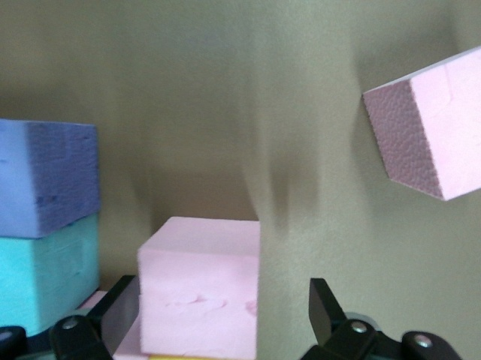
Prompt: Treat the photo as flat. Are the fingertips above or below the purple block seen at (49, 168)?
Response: Below

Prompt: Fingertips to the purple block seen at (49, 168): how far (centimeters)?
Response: About 11.6 cm

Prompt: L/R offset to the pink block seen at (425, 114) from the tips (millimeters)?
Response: Right: 93 mm

